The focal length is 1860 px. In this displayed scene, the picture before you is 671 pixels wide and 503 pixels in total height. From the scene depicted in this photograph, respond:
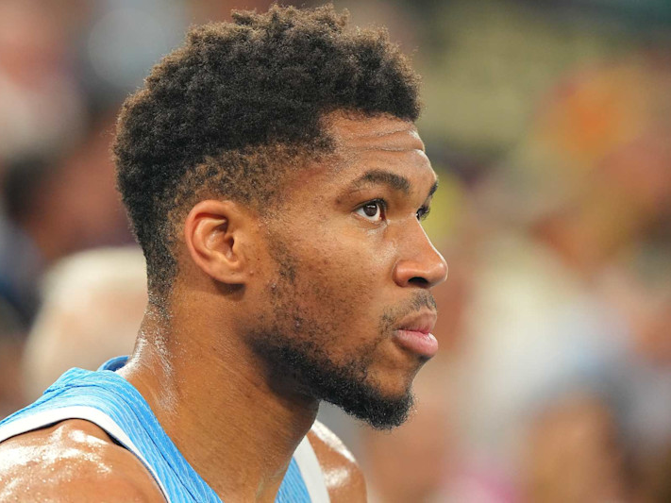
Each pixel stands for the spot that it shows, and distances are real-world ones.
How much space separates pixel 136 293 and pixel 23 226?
153 centimetres

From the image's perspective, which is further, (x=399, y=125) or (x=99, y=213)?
(x=99, y=213)

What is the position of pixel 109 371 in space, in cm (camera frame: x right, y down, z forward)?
(-49, 26, 407)

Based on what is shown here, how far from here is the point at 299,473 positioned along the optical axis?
4.95 metres

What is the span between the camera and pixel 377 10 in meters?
10.9

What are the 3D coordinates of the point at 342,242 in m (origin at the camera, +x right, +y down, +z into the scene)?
(0.01, -0.02, 4.01)

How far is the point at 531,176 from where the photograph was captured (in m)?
11.7

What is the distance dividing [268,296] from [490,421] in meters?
5.99

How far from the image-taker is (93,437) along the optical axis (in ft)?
11.5

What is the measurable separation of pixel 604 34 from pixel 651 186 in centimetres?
107

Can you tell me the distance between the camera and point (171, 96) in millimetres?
4288

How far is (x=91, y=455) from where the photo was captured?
337 cm

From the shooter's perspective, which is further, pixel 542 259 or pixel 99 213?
pixel 542 259

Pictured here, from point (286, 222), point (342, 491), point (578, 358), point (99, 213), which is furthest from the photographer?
point (578, 358)

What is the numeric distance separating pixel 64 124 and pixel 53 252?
0.65 m

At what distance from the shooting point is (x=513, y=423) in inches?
393

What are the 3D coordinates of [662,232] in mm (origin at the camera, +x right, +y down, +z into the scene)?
(2096, -121, 11966)

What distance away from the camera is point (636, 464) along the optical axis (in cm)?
1065

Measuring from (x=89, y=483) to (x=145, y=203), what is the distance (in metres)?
1.23

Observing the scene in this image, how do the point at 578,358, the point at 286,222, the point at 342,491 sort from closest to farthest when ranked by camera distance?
the point at 286,222, the point at 342,491, the point at 578,358

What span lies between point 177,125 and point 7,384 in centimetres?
377

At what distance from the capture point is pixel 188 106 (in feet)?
13.7

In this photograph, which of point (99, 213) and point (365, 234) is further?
point (99, 213)
